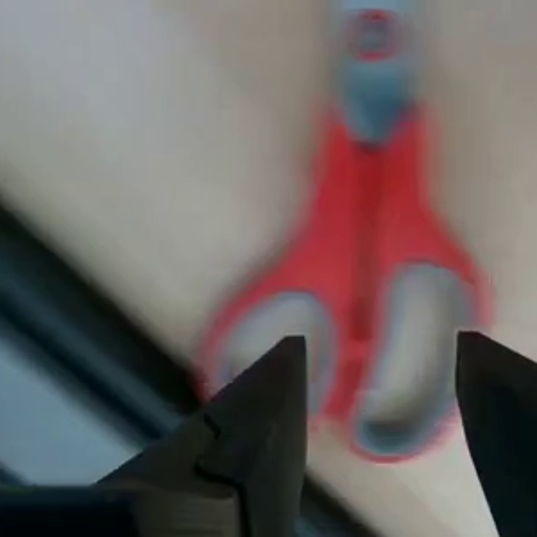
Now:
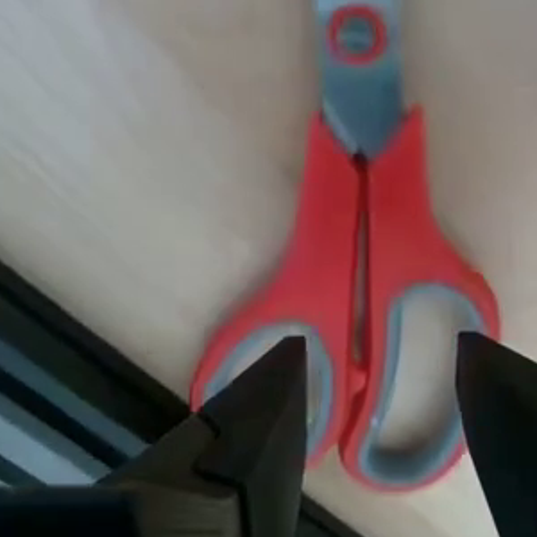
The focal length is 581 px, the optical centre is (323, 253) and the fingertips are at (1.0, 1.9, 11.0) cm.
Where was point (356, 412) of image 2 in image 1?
[354, 381]
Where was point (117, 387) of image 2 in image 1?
[131, 346]
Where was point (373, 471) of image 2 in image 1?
[366, 440]
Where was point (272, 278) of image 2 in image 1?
[281, 254]
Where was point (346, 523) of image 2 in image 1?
[338, 493]
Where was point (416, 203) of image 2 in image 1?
[418, 192]
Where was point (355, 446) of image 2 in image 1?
[351, 414]
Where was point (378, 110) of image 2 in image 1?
[389, 105]
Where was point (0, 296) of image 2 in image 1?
[27, 258]
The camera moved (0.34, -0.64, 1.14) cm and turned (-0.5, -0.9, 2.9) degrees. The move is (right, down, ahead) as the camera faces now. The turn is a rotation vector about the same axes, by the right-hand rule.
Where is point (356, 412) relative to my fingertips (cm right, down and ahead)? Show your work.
Same point in image 1: (354, 381)
Lens distortion: small
Corrected for the turn = (354, 381) rotated by (0.5, 0.9, -2.9) degrees = (369, 374)
Disparity in y = 374 − 412 = -38 px
Pixels from centre = 374 − 253 = 121 px
Depth = (focal length × move down − pixels from centre × move ahead) / disparity = (581 × (-0.64) − 121 × 1.14) / (-38) = (-371.84 − 137.94) / (-38) = -509.78 / (-38) = 13.4 cm
Right of the camera = (x − centre x) × depth / focal length = (356 − 323) × 13.4 / 581 = 0.8 cm
Down from the camera = (y − centre y) × depth / focal length = (412 − 253) × 13.4 / 581 = 3.7 cm
Offset = (right, down, depth) − fingertips = (0.8, 3.7, 13.4) − (1.0, 1.9, 11.0) = (-0.2, 1.8, 2.4) cm
Between the fingers? no
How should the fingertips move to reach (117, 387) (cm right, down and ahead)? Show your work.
Same point in image 1: (131, 346)
Lens distortion: small
Corrected for the turn = (131, 346) rotated by (0.5, 0.9, -2.9) degrees = (146, 350)
Disparity in y = 350 − 387 = -37 px
Pixels from centre = 350 − 253 = 97 px
Depth = (focal length × move down − pixels from centre × move ahead) / disparity = (581 × (-0.64) − 97 × 1.14) / (-37) = (-371.84 − 110.58) / (-37) = -482.42 / (-37) = 13.0 cm
Right of the camera = (x − centre x) × depth / focal length = (117 − 323) × 13.0 / 581 = -4.6 cm
Down from the camera = (y − centre y) × depth / focal length = (387 − 253) × 13.0 / 581 = 3.0 cm
Offset = (right, down, depth) − fingertips = (-4.6, 3.0, 13.0) − (1.0, 1.9, 11.0) = (-5.6, 1.1, 2.0) cm
Between the fingers? no
